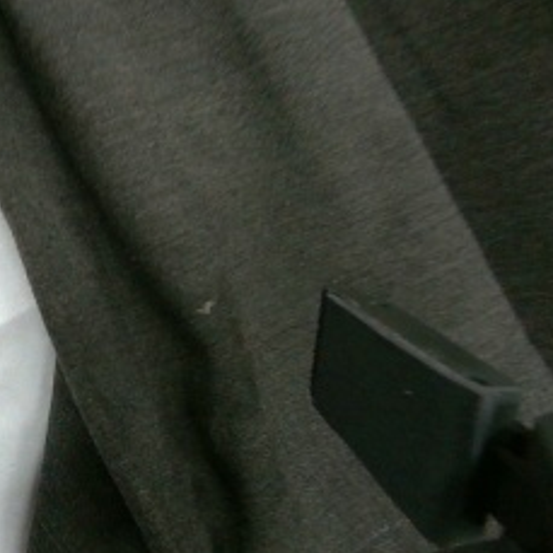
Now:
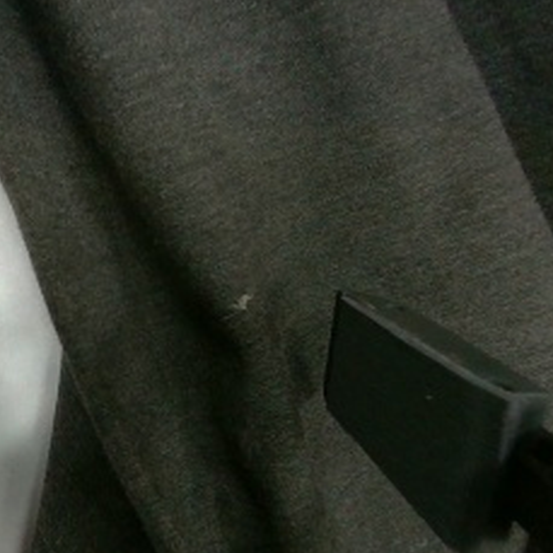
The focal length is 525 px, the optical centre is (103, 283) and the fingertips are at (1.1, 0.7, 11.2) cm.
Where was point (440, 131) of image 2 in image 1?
[375, 162]
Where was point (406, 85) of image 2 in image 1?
[343, 125]
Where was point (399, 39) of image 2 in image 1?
[335, 87]
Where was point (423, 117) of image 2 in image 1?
[360, 150]
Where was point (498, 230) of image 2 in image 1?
[430, 245]
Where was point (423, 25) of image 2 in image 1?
[355, 75]
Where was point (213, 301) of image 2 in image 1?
[181, 307]
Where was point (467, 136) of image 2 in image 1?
[398, 166]
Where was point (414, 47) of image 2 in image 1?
[347, 93]
